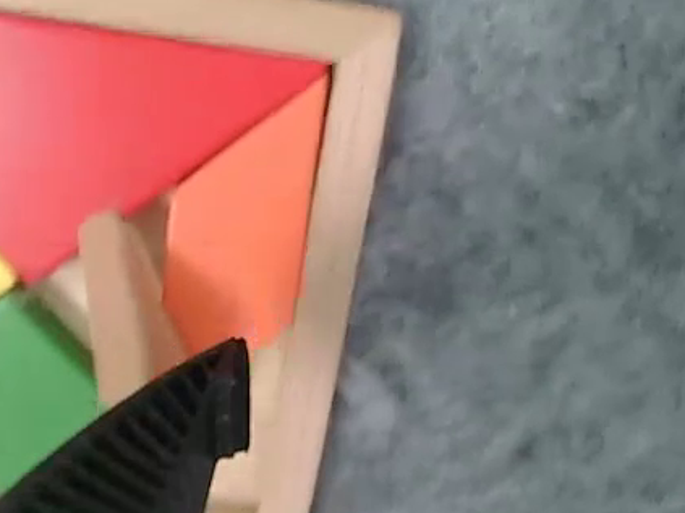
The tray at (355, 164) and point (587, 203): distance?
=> Around 5.0 centimeters
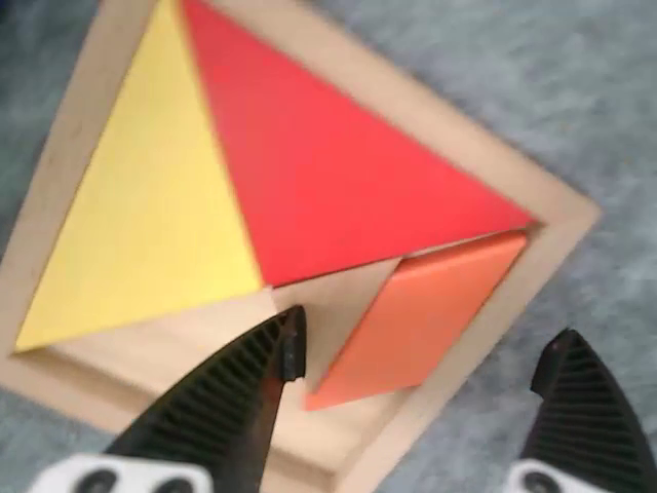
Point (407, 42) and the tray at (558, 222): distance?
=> Around 5.5 centimeters
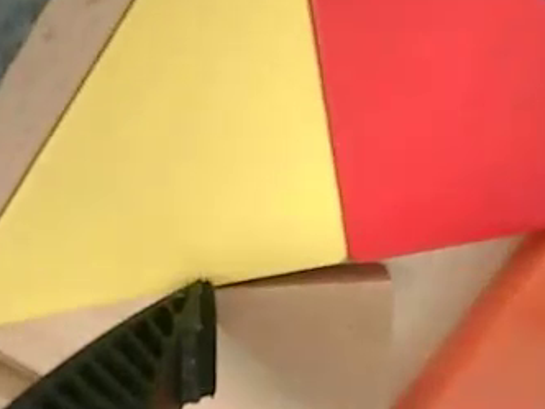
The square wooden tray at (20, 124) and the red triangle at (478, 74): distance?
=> Around 6.8 centimeters
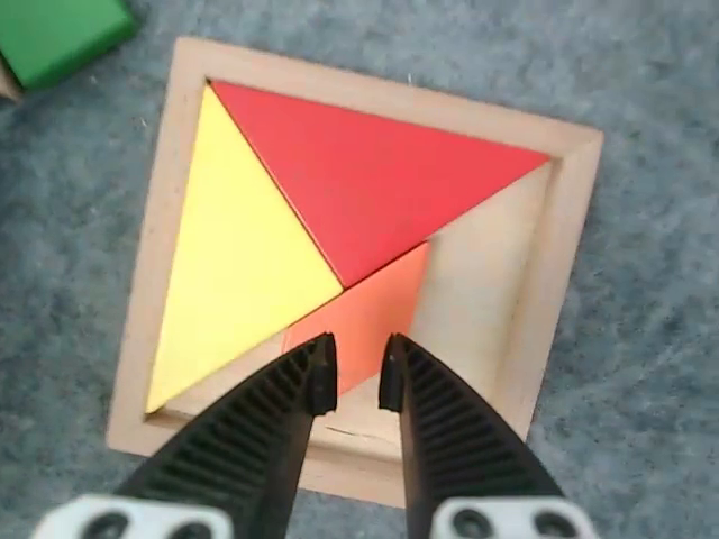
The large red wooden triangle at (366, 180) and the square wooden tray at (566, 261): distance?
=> Around 6.5 centimeters
